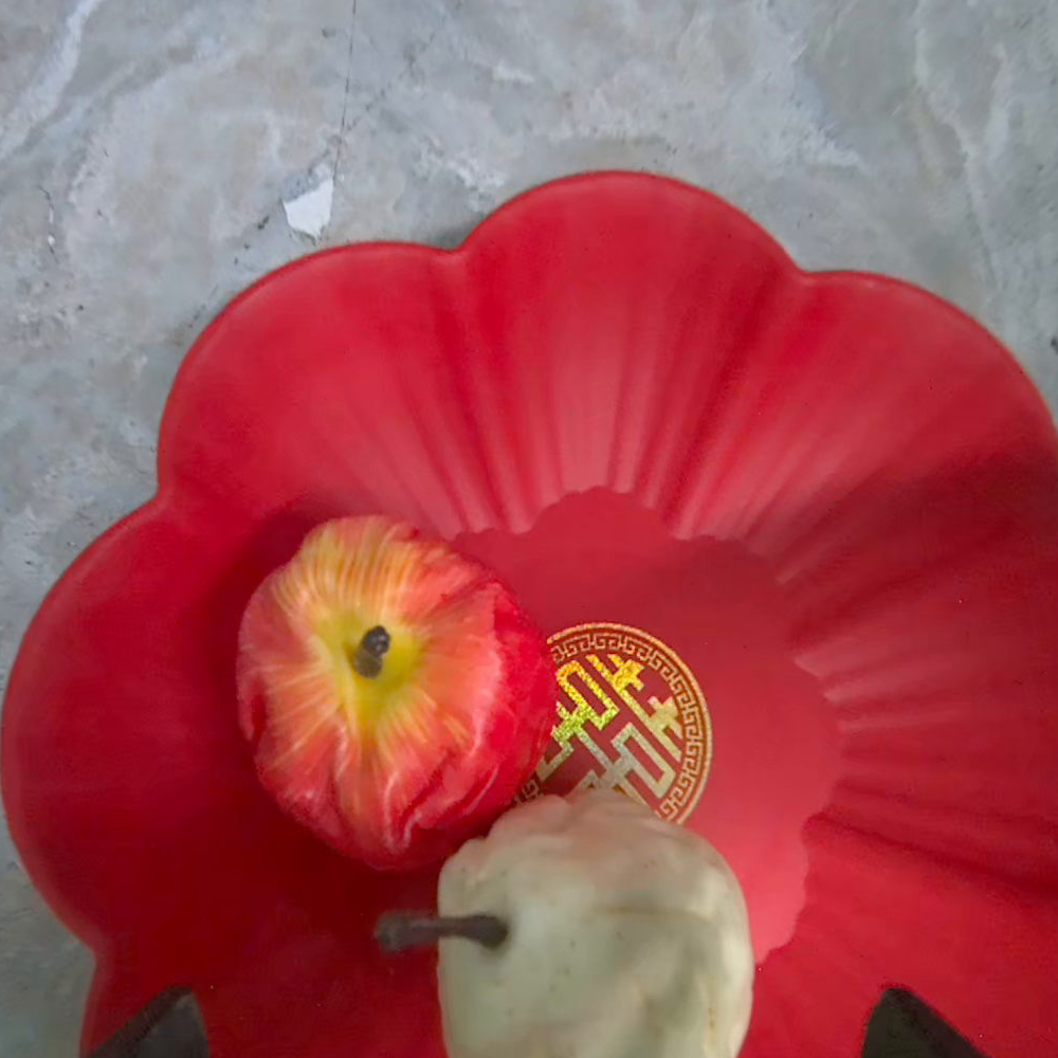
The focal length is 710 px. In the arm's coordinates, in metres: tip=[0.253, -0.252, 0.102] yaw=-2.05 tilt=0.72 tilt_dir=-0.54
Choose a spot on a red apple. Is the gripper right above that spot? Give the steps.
Red apple: at (395, 666)
Spot straight below the gripper: (521, 1001)
Error right in the image ≈ -0.023 m
Error up in the image ≈ 0.049 m
Image right, in the arm's axes = (cos(yaw), sin(yaw)) = (cos(-2.05), sin(-2.05)) = (-0.461, -0.887)
Image up, in the arm's axes = (-sin(yaw), cos(yaw)) = (0.887, -0.461)
Move = error right × image right + error up × image up = -0.023 × (-0.461, -0.887) + 0.049 × (0.887, -0.461) = (0.054, -0.002) m
Target = tip + move = (0.253, -0.252) + (0.054, -0.002) = (0.307, -0.254) m
Length of the move = √(0.054² + (-0.002)²) = 0.054 m
Lined up (within 0.02 m)? 0.054 ≥ 0.02, so no
